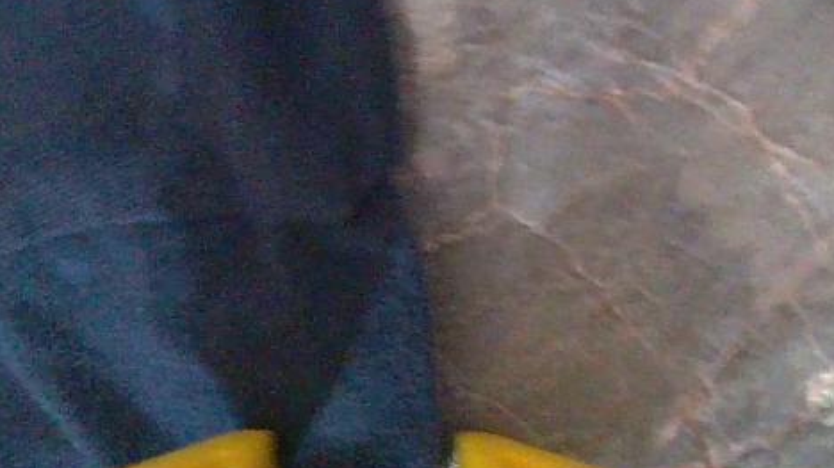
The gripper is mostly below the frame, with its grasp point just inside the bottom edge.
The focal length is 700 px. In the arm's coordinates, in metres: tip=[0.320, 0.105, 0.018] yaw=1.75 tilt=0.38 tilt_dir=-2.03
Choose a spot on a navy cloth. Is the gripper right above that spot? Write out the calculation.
Navy cloth: pixel (89, 137)
Spot straight below the gripper: (366, 463)
Offset right in the image ≈ -0.036 m
Offset up in the image ≈ 0.043 m
Image right, in the arm's axes = (cos(yaw), sin(yaw)) = (cos(1.75), sin(1.75)) = (-0.178, 0.984)
Image up, in the arm's axes = (-sin(yaw), cos(yaw)) = (-0.984, -0.178)
Move = offset right * image right + offset up * image up = -0.036 * (-0.178, 0.984) + 0.043 * (-0.984, -0.178) = (-0.036, -0.043) m
Goal = tip + move = (0.320, 0.105) + (-0.036, -0.043) = (0.284, 0.062) m
Distance to move = sqrt((-0.036)^2 + (-0.043)^2) = 0.056 m
Lined up (within 0.02 m)? 0.056 >= 0.02, so no
